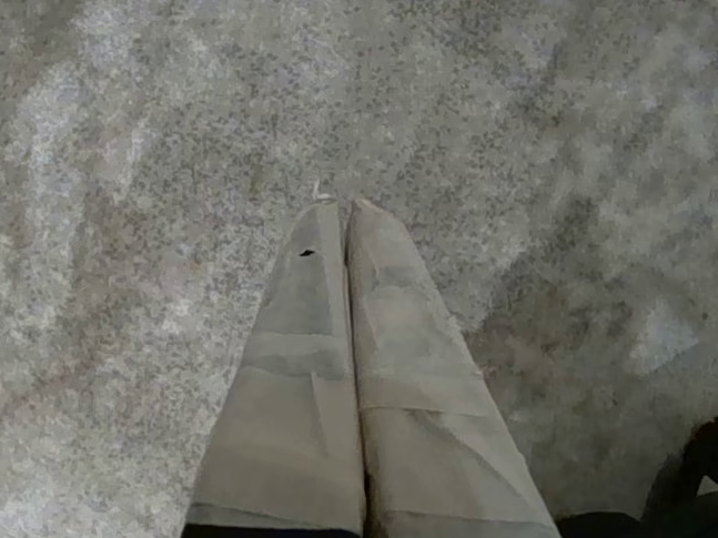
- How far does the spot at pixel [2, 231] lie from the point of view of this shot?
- about 49.8 cm
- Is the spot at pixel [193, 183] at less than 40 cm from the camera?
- no
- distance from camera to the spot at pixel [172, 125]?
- about 49.8 cm
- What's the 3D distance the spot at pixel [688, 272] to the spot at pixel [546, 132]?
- about 14.9 cm
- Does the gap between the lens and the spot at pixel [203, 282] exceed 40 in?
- no
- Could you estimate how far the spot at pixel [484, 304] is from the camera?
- about 54.6 cm
